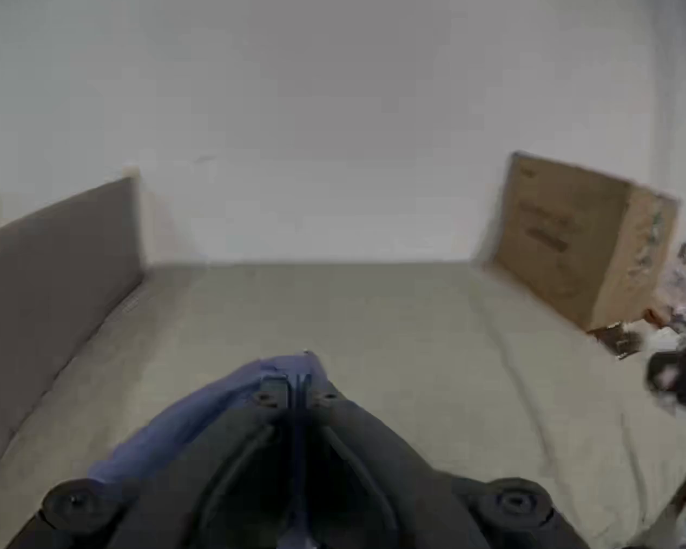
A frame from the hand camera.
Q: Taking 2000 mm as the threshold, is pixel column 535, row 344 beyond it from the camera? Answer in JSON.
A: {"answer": false}
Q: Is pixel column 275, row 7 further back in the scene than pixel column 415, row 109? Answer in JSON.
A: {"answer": false}
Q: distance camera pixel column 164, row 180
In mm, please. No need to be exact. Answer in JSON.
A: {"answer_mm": 951}
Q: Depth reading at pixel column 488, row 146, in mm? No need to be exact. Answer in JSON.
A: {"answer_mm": 1168}
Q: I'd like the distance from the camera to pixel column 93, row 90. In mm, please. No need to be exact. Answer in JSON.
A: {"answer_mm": 732}
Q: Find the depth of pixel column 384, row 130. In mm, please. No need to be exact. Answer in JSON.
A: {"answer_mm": 1057}
